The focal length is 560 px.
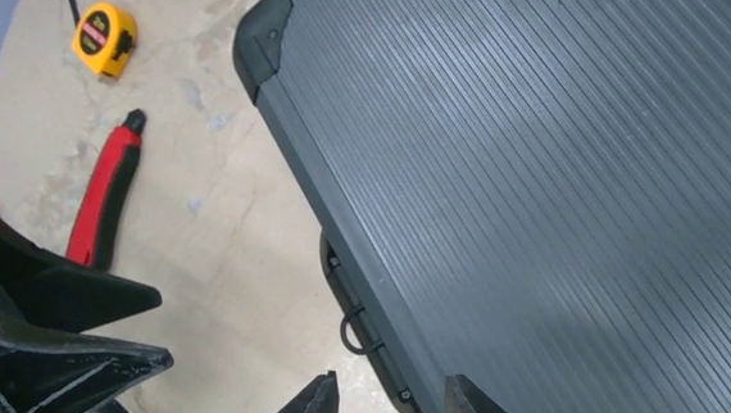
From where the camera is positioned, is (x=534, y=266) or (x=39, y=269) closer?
(x=534, y=266)

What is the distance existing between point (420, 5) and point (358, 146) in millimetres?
72

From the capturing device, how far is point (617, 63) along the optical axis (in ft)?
0.720

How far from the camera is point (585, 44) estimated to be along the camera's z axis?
8.91 inches

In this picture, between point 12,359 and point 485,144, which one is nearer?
point 485,144

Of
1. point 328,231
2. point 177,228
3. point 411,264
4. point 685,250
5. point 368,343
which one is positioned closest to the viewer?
point 685,250

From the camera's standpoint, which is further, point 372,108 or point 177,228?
point 177,228

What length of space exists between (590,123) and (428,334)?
0.112 m

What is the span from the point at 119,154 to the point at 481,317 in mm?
367

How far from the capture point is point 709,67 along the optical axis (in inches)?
7.99

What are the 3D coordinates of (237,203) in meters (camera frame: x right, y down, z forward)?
(-0.097, -0.002, 0.435)

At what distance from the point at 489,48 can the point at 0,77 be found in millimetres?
574

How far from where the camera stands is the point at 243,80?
312 mm

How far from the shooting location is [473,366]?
0.756 feet

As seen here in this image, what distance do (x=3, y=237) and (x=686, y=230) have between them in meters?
0.354

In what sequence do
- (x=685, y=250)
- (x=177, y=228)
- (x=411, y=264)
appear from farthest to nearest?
1. (x=177, y=228)
2. (x=411, y=264)
3. (x=685, y=250)

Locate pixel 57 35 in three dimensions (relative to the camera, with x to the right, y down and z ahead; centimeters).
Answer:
(-30.2, -16.7, 57.2)

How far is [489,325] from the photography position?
0.230m

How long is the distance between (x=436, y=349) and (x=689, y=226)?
4.43 inches

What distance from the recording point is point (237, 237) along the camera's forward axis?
43.1cm

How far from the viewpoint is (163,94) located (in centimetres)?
48.8

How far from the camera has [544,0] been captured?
0.778 ft

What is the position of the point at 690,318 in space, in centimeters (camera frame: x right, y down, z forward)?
(11.9, 4.1, 19.4)
